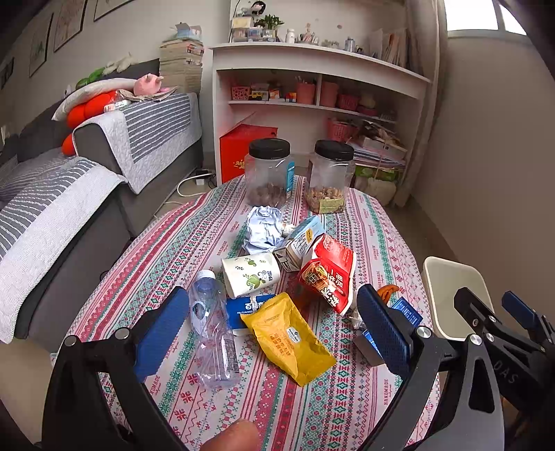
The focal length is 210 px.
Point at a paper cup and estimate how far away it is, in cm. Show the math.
Pixel: (249, 274)
Edge pixels: (224, 279), (279, 269)
Span in pixels = √((279 - 224)² + (279 - 269)²) = 56 px
Physical span ≈ 8.5 cm
Depth = focal length × physical span / span in pixels = 210 × 8.5 / 56 = 31.9 cm
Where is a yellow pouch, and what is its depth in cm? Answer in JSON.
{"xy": [289, 338], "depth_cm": 26.3}
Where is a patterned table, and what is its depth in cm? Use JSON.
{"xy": [194, 250], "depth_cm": 40.8}
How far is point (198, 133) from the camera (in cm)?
111.6
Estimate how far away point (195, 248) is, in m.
0.41
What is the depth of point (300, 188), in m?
0.61
